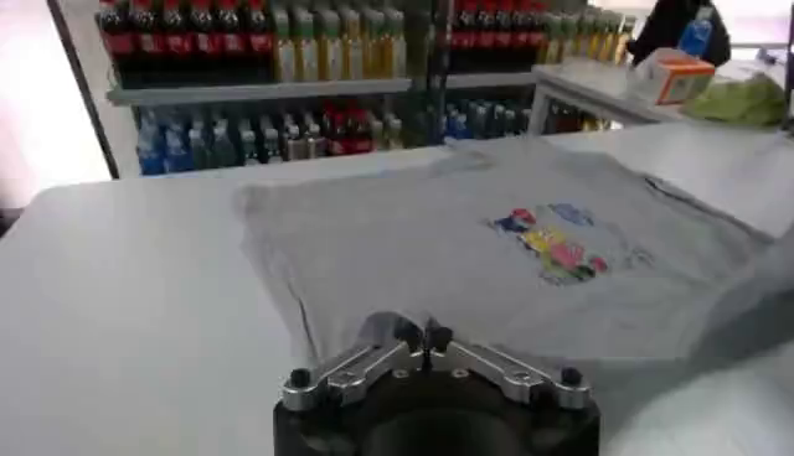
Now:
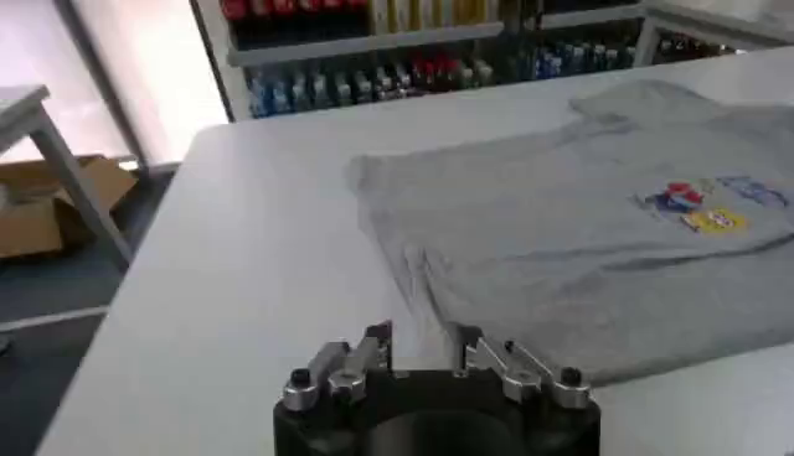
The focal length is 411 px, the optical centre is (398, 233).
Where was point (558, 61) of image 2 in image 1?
[463, 117]
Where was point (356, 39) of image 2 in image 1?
[262, 85]
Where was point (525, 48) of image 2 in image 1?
[432, 104]
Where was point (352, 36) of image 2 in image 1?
[258, 83]
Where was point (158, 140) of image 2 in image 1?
[21, 180]
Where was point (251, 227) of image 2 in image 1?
[90, 327]
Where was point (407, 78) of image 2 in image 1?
[316, 127]
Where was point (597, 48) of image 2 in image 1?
[497, 108]
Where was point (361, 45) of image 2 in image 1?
[268, 92]
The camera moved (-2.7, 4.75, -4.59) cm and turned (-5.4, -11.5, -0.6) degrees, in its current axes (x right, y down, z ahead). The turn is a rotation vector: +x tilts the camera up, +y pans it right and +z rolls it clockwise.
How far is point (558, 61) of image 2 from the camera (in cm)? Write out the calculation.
In image 1: (463, 117)
Lens distortion: small
With the camera's turn undone = (463, 117) rotated by (5.4, 11.5, 0.6) degrees = (557, 67)
Disparity in y = 67 − 61 = 6 px, too small to triangulate
Depth by eye ≈ 145.0 cm
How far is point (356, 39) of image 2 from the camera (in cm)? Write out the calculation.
In image 1: (262, 85)
Lens distortion: small
With the camera's turn undone = (262, 85) rotated by (5.4, 11.5, 0.6) degrees = (347, 46)
Disparity in x = 347 − 356 = -9 px, too small to triangulate
Depth by eye ≈ 126.5 cm
